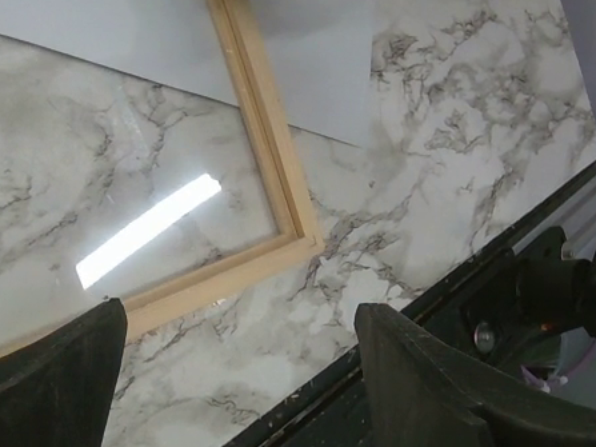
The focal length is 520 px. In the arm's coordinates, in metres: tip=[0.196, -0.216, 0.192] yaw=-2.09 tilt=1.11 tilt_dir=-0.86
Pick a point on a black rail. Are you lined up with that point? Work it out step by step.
Black rail: at (278, 446)
Spot straight below the gripper: (83, 317)
Offset right in the picture ~ 0.138 m
Offset up in the picture ~ -0.089 m
Picture right, in the arm's axes = (cos(yaw), sin(yaw)) = (cos(-2.09), sin(-2.09)) = (-0.496, -0.868)
Picture up, in the arm's axes = (-sin(yaw), cos(yaw)) = (0.868, -0.496)
Move = offset right * picture right + offset up * picture up = 0.138 * (-0.496, -0.868) + (-0.089) * (0.868, -0.496) = (-0.146, -0.076) m
New position = tip + move = (0.196, -0.216) + (-0.146, -0.076) = (0.050, -0.292) m
Length of the move = sqrt((-0.146)**2 + (-0.076)**2) = 0.165 m
Lined up (within 0.02 m)? 0.165 >= 0.02, so no
